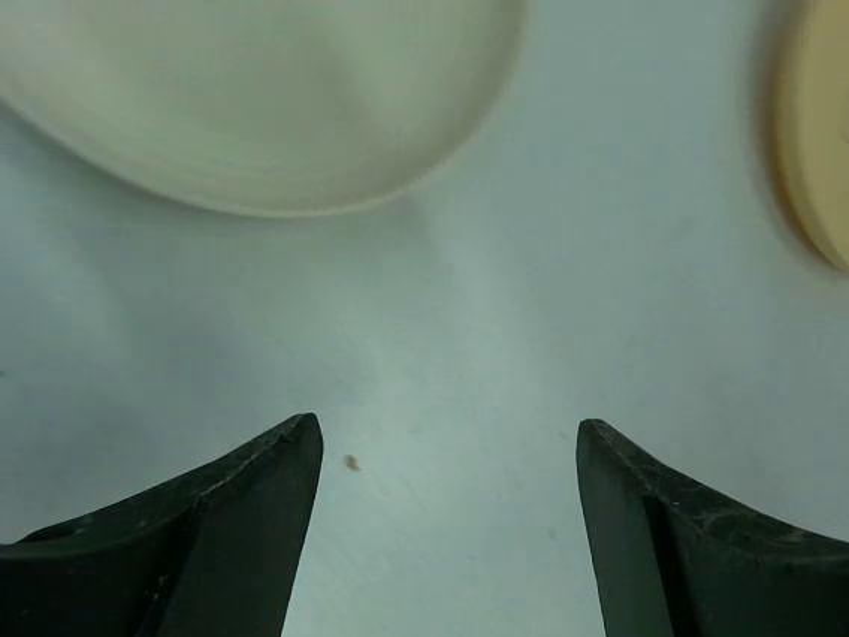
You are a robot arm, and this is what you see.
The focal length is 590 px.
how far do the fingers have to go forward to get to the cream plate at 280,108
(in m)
0.122
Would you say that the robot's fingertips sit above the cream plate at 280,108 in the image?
no
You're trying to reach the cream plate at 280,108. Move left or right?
left
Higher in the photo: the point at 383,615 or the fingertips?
the fingertips
